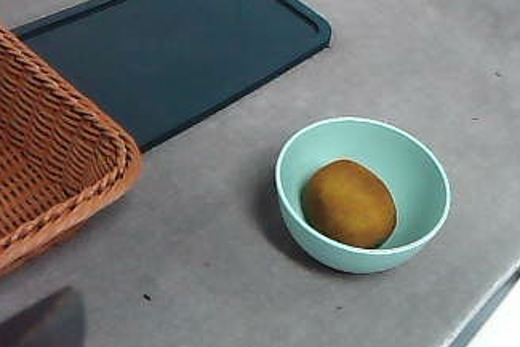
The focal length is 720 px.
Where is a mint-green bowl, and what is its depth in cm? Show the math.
Pixel: (396, 155)
Opposite edges: (279, 195), (448, 195)
Apparent size = 448 - 279 = 169 px
True size ≈ 11.9 cm
Distance = focal length * true size / apparent size = 720 * 11.9 / 169 = 50.7 cm
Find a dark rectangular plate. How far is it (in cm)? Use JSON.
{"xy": [172, 47], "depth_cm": 62.1}
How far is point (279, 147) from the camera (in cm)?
57.1
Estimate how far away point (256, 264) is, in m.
0.489
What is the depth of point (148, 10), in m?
0.649
